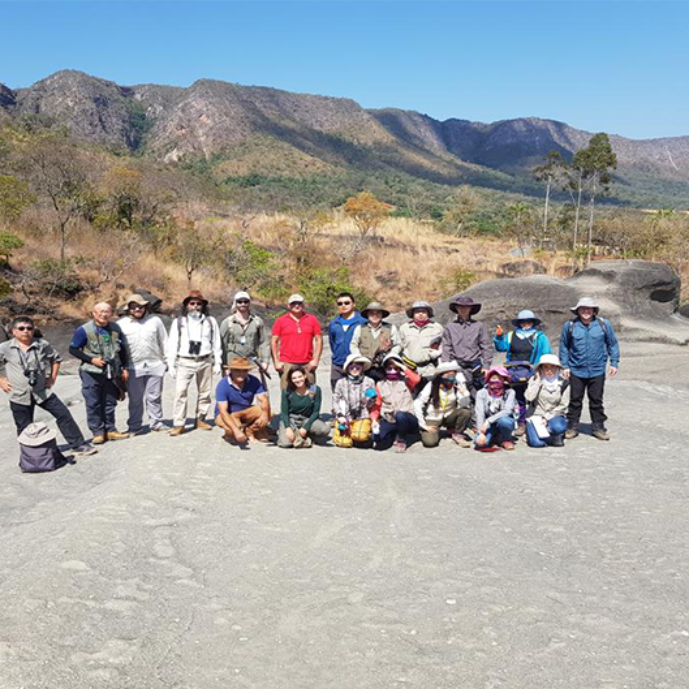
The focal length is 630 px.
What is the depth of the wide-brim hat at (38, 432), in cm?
589.1
